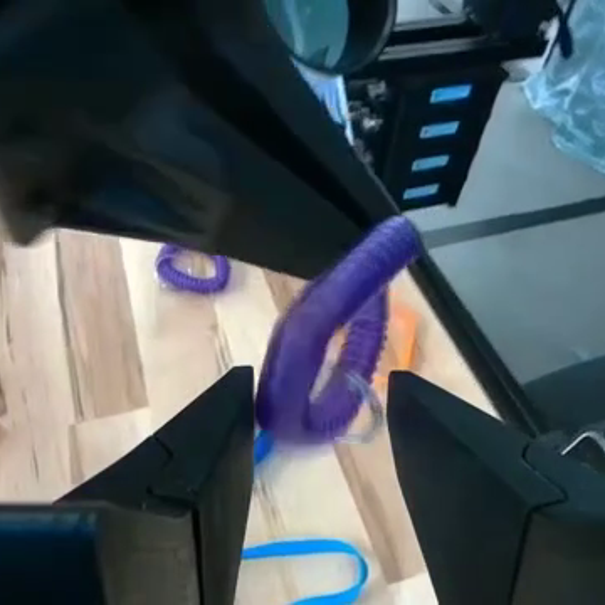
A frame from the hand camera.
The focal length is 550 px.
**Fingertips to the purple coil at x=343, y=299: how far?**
2.7 centimeters

